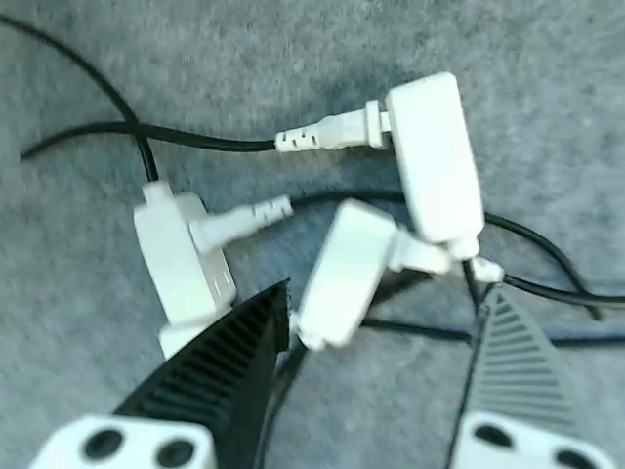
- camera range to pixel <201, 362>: 3.8in.
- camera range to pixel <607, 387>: 7.0in.
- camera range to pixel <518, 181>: 6.7in.
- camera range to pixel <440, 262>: 6.1in.
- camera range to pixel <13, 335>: 10.0in.
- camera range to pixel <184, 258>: 6.7in.
